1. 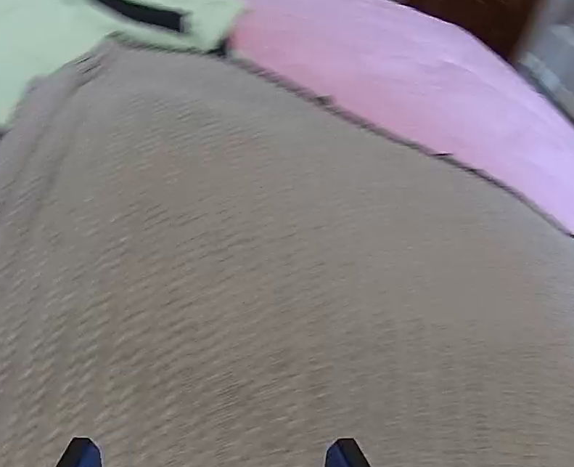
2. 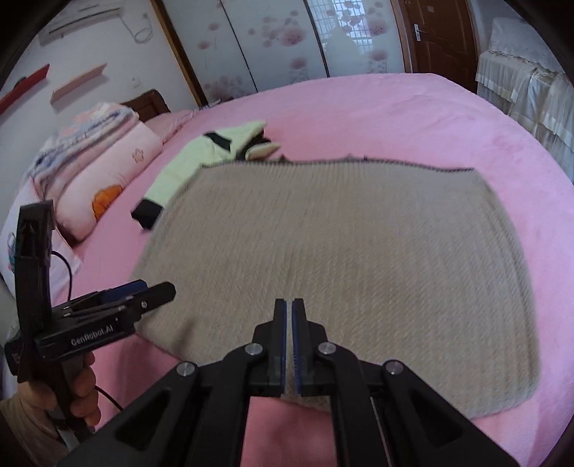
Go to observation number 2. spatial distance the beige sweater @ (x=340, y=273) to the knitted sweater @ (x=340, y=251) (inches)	0.9
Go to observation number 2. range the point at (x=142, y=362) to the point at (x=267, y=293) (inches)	7.7
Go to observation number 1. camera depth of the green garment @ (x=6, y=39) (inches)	11.7
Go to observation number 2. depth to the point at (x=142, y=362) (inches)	8.1
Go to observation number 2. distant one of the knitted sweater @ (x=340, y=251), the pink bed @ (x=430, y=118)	pink bed
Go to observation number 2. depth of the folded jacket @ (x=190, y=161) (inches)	18.4
